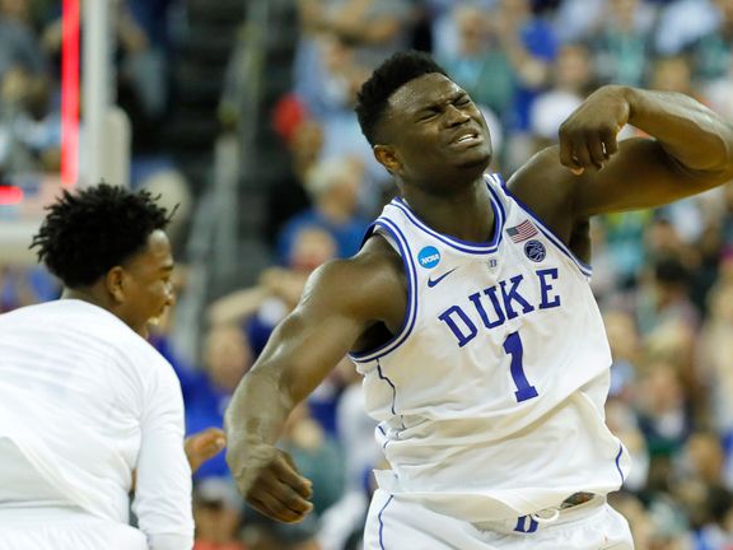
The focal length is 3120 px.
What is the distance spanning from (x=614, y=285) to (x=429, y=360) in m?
12.6

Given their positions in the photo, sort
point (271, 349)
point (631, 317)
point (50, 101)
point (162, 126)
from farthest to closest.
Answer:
1. point (162, 126)
2. point (631, 317)
3. point (50, 101)
4. point (271, 349)

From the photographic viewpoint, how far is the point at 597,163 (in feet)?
25.2

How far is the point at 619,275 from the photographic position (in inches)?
822

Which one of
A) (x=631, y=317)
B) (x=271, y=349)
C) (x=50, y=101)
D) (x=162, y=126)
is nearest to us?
(x=271, y=349)

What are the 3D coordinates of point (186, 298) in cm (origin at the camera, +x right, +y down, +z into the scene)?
(-129, 17, 2243)

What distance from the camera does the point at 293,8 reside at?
1070 inches

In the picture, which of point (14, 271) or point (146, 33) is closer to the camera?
point (14, 271)

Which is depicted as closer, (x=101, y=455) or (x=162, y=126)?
(x=101, y=455)

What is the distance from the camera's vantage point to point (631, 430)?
1805 cm

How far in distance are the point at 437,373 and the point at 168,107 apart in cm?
1818

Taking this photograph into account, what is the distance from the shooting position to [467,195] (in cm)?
869

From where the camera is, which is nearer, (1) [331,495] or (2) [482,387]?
(2) [482,387]

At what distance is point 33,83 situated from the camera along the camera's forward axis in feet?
53.9

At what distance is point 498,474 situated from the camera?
827cm

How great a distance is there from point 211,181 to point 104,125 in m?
10.7

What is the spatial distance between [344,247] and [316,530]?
13.2ft

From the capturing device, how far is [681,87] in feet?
71.9

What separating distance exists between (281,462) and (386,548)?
71.6 inches

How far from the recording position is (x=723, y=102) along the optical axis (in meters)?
21.7

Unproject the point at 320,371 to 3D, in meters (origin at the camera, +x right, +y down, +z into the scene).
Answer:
(-0.12, 0.24, 7.76)

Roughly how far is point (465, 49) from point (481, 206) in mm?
14721

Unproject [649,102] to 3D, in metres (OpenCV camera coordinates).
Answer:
(0.72, -0.44, 7.99)
